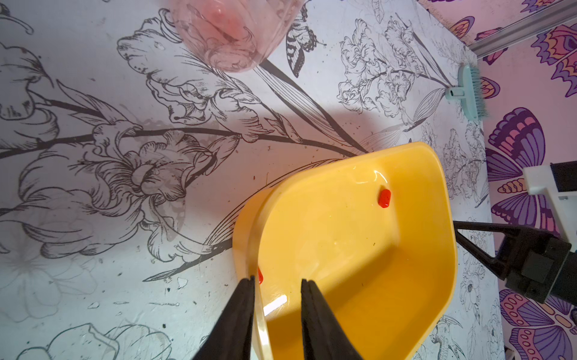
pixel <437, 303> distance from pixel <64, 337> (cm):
30.2
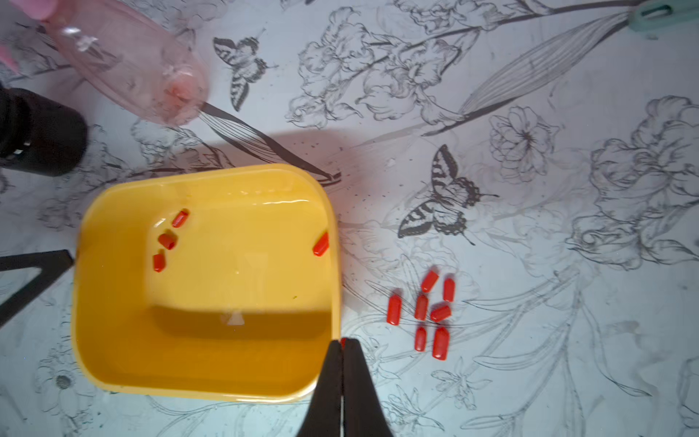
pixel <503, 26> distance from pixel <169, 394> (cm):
42.0
